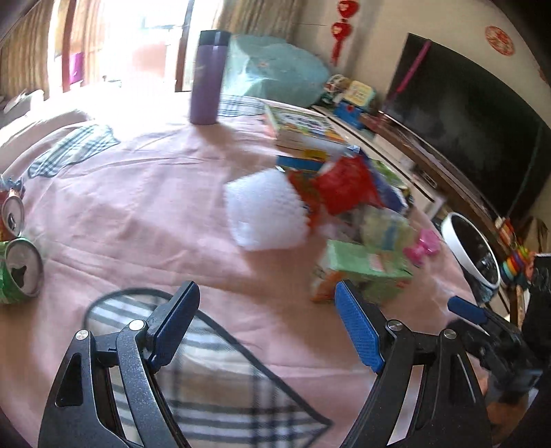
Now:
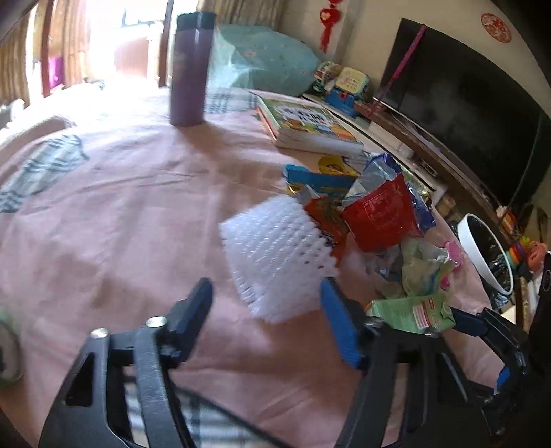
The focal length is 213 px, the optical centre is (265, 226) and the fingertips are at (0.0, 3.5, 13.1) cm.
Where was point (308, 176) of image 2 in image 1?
[293, 161]
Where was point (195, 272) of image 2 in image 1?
[200, 221]
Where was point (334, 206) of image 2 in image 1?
[309, 178]
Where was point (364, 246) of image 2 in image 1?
[331, 210]
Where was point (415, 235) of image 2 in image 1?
[375, 204]
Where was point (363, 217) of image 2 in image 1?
[329, 185]
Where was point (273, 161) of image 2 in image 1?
[270, 154]
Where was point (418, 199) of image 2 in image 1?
[384, 181]
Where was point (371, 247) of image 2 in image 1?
[336, 211]
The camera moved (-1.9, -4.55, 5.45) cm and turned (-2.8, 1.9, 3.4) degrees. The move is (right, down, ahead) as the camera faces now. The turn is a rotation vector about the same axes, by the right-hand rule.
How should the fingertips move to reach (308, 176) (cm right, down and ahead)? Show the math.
In image 1: (293, 161)
Lens distortion: small
Without the rotation = (293, 161) rotated by (2.8, -1.9, -3.4) degrees = (282, 148)
Parallax in y = 148 − 176 = -28 px
Pixels from centre = 148 − 226 = -78 px
Depth = (focal length × move down − pixels from centre × move ahead) ÷ parallax = (213 × (-4.55) − (-78) × 5.45) ÷ (-28) = (-969.15 − (-425.1)) ÷ (-28) = -544.05 ÷ (-28) = 19.4 cm
Right of the camera ≈ 4.0 cm
Down from the camera ≈ -4.7 cm
From the fingertips = (right, down, depth) − fingertips = (4.0, -4.7, 19.4) − (0.0, 3.5, 13.1) = (4.0, -8.2, 6.3) cm
Between the fingers? no
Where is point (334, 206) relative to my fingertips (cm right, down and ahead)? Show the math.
In image 1: (309, 178)
Lens distortion: small
Without the rotation = (309, 178) rotated by (2.8, -1.9, -3.4) degrees = (299, 165)
Parallax in y = 165 − 206 = -41 px
Pixels from centre = 165 − 226 = -61 px
Depth = (focal length × move down − pixels from centre × move ahead) ÷ parallax = (213 × (-4.55) − (-61) × 5.45) ÷ (-41) = (-969.15 − (-332.45)) ÷ (-41) = -636.7 ÷ (-41) = 15.5 cm
Right of the camera ≈ 5.2 cm
Down from the camera ≈ -1.5 cm
From the fingertips = (right, down, depth) − fingertips = (5.2, -1.5, 15.5) − (0.0, 3.5, 13.1) = (5.2, -5.0, 2.4) cm
Between the fingers? no
